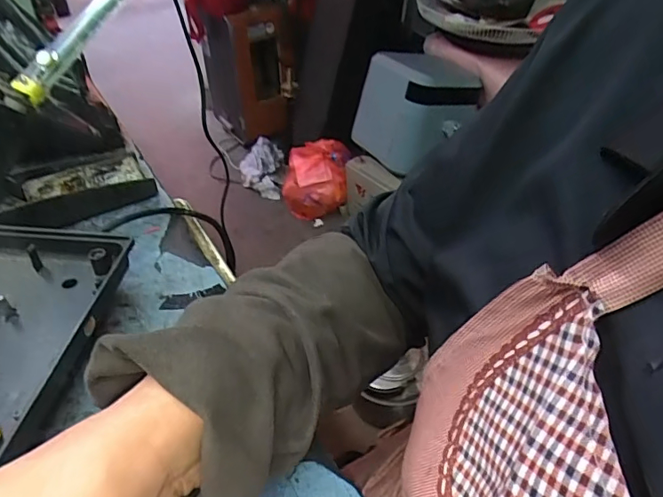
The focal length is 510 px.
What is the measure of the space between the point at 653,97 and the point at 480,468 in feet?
0.523

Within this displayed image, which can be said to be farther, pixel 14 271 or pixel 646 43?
pixel 14 271

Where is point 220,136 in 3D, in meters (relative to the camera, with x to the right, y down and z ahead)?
(-0.529, -0.537, 2.460)

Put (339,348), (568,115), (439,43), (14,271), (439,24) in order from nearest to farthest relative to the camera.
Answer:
(568,115), (339,348), (14,271), (439,24), (439,43)

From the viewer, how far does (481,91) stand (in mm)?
1614

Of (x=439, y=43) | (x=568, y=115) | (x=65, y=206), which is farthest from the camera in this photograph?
(x=439, y=43)

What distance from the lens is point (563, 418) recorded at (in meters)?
0.166

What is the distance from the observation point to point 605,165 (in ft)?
0.657

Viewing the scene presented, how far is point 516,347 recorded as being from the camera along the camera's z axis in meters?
0.213

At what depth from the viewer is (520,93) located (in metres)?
0.244

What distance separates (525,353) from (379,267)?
0.147 metres

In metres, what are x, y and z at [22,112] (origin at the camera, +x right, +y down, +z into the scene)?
(-0.270, -0.119, 0.450)

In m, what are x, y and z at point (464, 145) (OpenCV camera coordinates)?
(0.080, -0.063, 0.312)

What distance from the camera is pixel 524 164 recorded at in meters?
0.240

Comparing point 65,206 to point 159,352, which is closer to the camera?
point 159,352

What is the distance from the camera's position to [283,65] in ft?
6.713

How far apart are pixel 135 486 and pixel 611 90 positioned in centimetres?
25.0

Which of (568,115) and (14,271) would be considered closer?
(568,115)

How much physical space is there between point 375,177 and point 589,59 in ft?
4.949

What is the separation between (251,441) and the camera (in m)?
0.251

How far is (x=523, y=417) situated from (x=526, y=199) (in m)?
0.098

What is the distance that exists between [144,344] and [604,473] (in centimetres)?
19.5

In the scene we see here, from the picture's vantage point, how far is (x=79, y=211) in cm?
51.4
